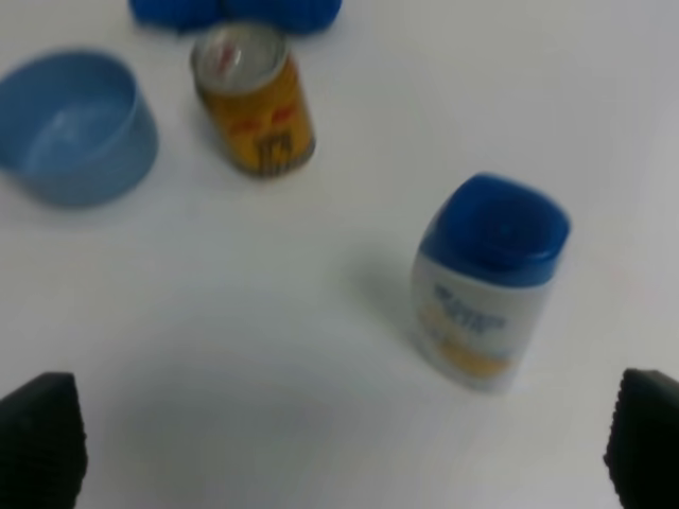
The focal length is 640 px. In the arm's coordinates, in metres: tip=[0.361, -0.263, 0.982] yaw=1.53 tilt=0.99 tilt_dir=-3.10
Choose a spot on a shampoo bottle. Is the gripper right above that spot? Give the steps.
Shampoo bottle: at (488, 280)
Spot straight below the gripper: below the image
Gap right in the image ≈ 0.045 m
Gap up in the image ≈ 0.083 m
Image right, in the arm's axes = (cos(yaw), sin(yaw)) = (cos(1.53), sin(1.53)) = (0.041, 0.999)
Image up, in the arm's axes = (-sin(yaw), cos(yaw)) = (-0.999, 0.041)
Move = gap right × image right + gap up × image up = 0.045 × (0.041, 0.999) + 0.083 × (-0.999, 0.041) = (-0.081, 0.048) m
New position = tip + move = (0.361, -0.263) + (-0.081, 0.048) = (0.280, -0.215) m
Distance to move = √((-0.081)² + 0.048²) = 0.094 m
Lined up (within 0.02 m)? 0.094 ≥ 0.02, so no
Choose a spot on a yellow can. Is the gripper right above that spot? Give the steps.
Yellow can: at (253, 98)
Spot straight below the gripper: below the image
Gap right in the image ≈ -0.065 m
Gap up in the image ≈ 0.252 m
Image right, in the arm's axes = (cos(yaw), sin(yaw)) = (cos(1.53), sin(1.53)) = (0.041, 0.999)
Image up, in the arm's axes = (-sin(yaw), cos(yaw)) = (-0.999, 0.041)
Move = gap right × image right + gap up × image up = -0.065 × (0.041, 0.999) + 0.252 × (-0.999, 0.041) = (-0.254, -0.055) m
New position = tip + move = (0.361, -0.263) + (-0.254, -0.055) = (0.107, -0.318) m
Distance to move = √((-0.254)² + (-0.055)²) = 0.260 m
Lined up (within 0.02 m)? 0.260 ≥ 0.02, so no
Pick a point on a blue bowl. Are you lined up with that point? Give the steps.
Blue bowl: at (74, 126)
Spot straight below the gripper: below the image
Gap right in the image ≈ -0.219 m
Gap up in the image ≈ 0.314 m
Image right, in the arm's axes = (cos(yaw), sin(yaw)) = (cos(1.53), sin(1.53)) = (0.041, 0.999)
Image up, in the arm's axes = (-sin(yaw), cos(yaw)) = (-0.999, 0.041)
Move = gap right × image right + gap up × image up = -0.219 × (0.041, 0.999) + 0.314 × (-0.999, 0.041) = (-0.323, -0.206) m
New position = tip + move = (0.361, -0.263) + (-0.323, -0.206) = (0.038, -0.469) m
Distance to move = √((-0.323)² + (-0.206)²) = 0.383 m
Lined up (within 0.02 m)? 0.383 ≥ 0.02, so no
